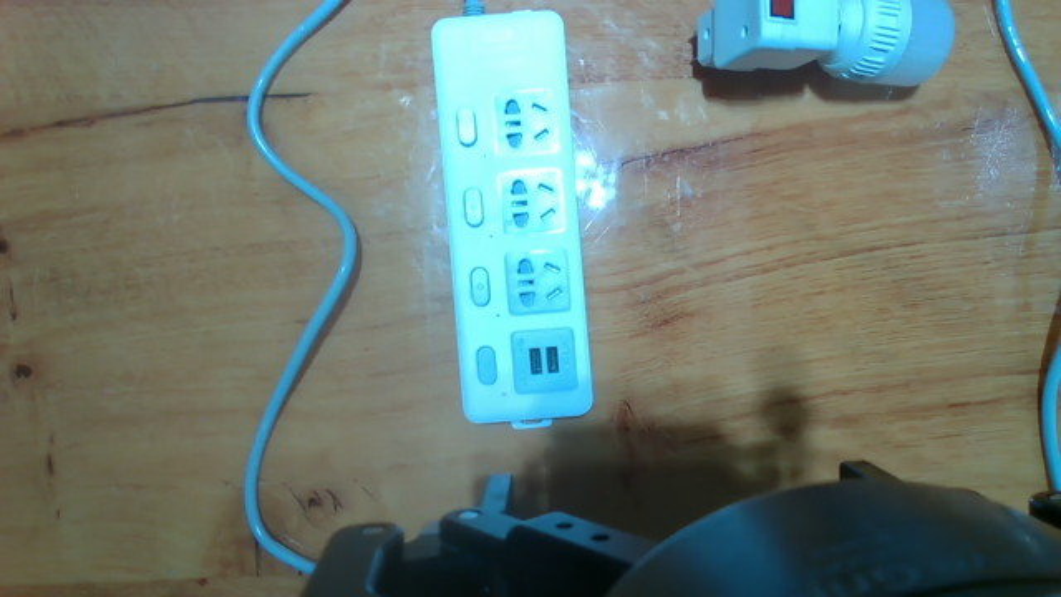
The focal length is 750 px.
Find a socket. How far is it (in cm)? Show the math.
Location: (536, 271)
Edges: (506, 284), (569, 279)
Span in pixels = √((569 − 506)² + (284 − 279)²) = 63 px
Real span ≈ 3.3 cm
Distance from the camera = focal length × real span / span in pixels = 750 × 3.3 / 63 = 39.3 cm
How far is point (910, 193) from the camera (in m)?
0.424
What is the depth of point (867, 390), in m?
0.427
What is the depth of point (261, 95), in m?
0.422
